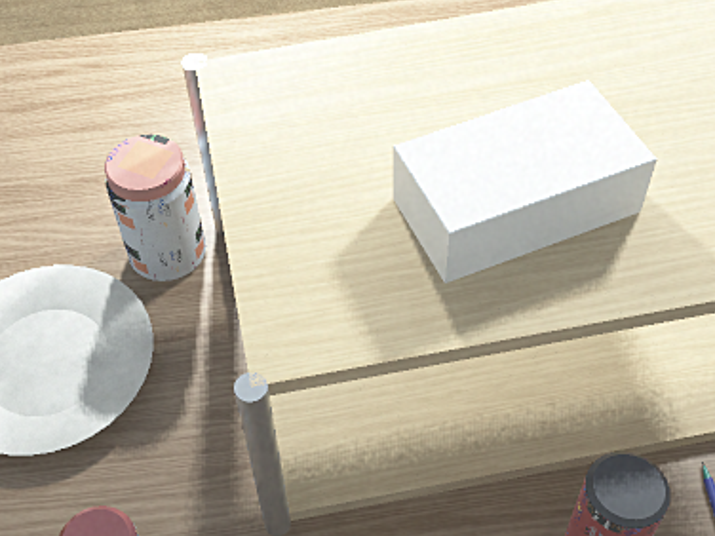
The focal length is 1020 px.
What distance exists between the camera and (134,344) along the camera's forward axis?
2.904 ft

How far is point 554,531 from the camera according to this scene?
79.4 cm

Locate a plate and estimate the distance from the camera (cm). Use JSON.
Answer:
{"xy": [42, 360], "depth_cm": 88.7}

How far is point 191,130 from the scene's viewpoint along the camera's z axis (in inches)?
41.69

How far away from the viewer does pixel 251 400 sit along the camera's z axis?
0.625 m

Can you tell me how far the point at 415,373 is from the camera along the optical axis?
86.1 centimetres

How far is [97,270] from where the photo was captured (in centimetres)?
93.1

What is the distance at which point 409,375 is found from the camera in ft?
2.823

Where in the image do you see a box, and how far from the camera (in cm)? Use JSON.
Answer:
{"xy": [520, 179], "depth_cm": 65.8}
